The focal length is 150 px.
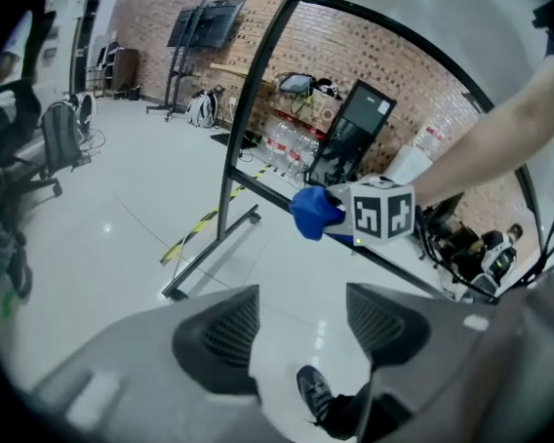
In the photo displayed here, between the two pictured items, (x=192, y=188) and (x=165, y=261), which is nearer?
(x=165, y=261)

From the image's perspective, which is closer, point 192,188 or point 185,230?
point 185,230

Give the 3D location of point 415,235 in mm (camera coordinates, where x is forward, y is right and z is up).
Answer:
(1328, 1658, -192)

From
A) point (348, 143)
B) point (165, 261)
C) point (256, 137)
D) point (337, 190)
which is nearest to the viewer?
point (337, 190)

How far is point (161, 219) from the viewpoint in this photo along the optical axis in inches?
23.24

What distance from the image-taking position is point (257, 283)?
0.557 meters

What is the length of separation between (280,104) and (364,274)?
1401 millimetres

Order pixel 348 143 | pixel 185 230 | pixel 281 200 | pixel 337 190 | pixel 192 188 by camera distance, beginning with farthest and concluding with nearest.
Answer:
pixel 348 143 > pixel 192 188 > pixel 185 230 > pixel 281 200 > pixel 337 190

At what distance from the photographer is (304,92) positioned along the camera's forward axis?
884mm

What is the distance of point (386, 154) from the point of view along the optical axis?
118.0cm

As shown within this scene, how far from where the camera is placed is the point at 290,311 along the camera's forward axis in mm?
512

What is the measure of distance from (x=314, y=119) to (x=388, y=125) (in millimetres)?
797

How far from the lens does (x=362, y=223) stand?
0.565ft

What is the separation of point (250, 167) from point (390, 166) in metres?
1.323

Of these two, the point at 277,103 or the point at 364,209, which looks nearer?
the point at 364,209

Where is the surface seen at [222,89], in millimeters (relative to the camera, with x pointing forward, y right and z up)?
(1359, -695, 1549)

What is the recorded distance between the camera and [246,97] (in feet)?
0.764

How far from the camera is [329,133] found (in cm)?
100.9

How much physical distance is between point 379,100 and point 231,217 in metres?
1.303

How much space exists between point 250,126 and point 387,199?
6.032 feet

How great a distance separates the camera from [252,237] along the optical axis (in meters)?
0.697

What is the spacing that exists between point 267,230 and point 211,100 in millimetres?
1687

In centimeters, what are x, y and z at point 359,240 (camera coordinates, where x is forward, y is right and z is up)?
(18.5, 11.4, -2.8)
